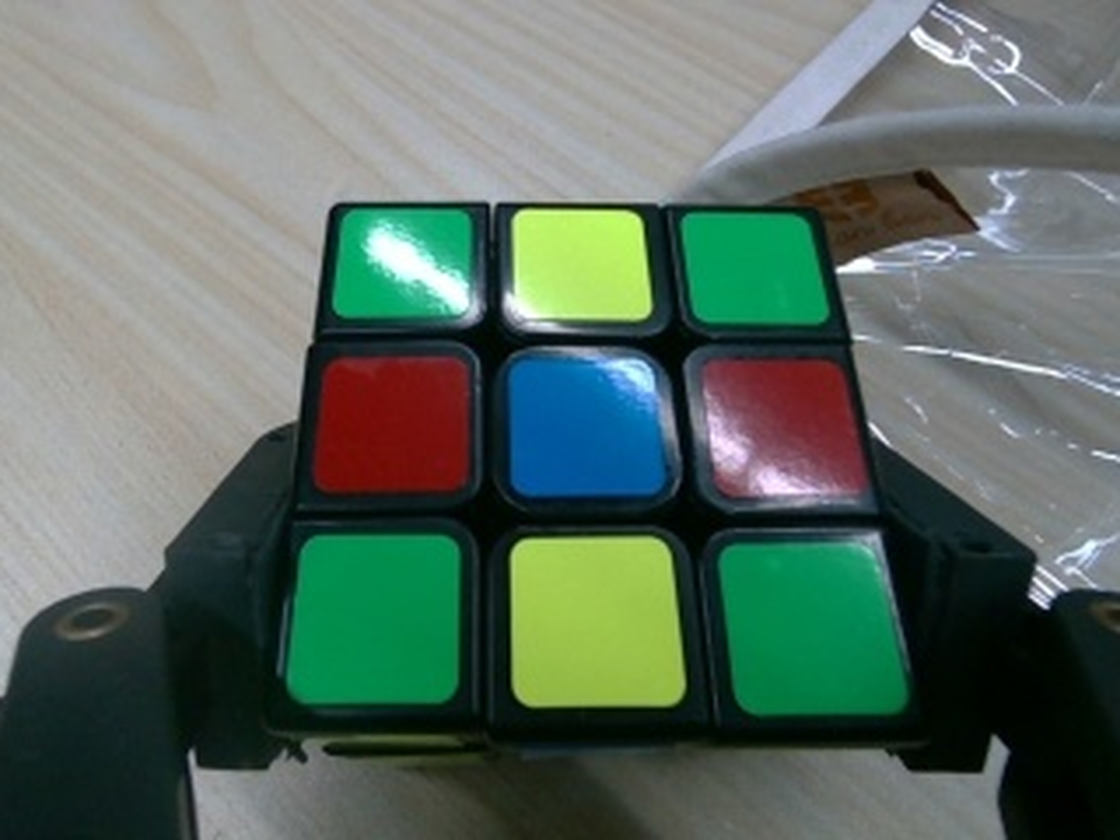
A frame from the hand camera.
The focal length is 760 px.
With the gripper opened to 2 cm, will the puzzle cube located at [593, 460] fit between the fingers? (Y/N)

N

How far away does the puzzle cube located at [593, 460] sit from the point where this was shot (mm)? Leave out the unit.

63

